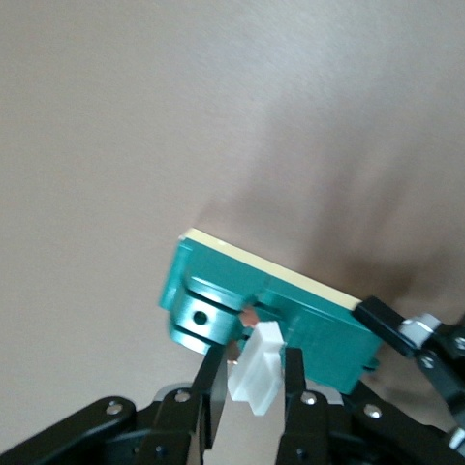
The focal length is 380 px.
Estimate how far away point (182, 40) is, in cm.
19.0
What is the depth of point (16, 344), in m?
0.258
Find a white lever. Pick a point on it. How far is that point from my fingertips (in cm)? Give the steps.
Where the fingertips would meet: at (255, 370), depth: about 16.4 cm
White lever: at (258, 366), depth: about 16.1 cm
Forward = object depth - fingertip depth = 16.1 - 16.4 = -0.3 cm
Right of the fingertips: about 0.1 cm
Down from the fingertips: about -0.3 cm
Distance = sqrt(forward^2 + right^2 + down^2) = sqrt((-0.3)^2 + 0.1^2 + (-0.3)^2) = 0.4 cm
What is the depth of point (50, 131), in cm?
21.2
